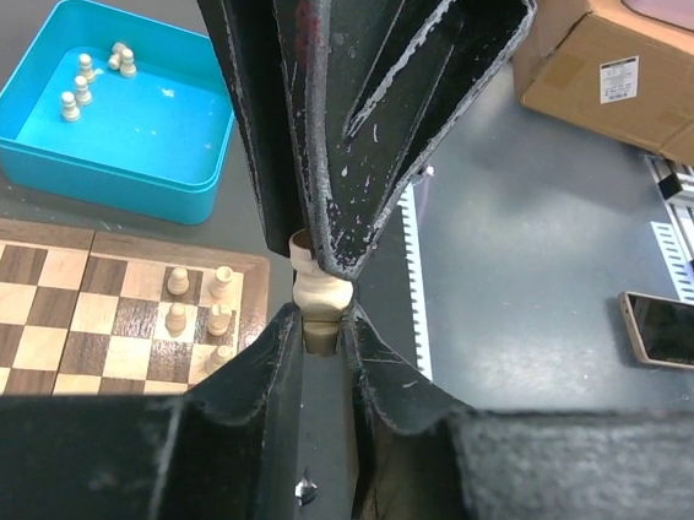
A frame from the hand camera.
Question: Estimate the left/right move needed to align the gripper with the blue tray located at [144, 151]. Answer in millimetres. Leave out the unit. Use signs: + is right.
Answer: -171

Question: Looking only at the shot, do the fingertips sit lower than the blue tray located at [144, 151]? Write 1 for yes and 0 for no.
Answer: 1

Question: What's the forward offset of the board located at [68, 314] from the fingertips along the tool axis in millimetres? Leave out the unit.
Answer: 106

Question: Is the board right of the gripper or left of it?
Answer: left

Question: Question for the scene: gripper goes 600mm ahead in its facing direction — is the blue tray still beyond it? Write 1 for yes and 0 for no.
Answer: 0

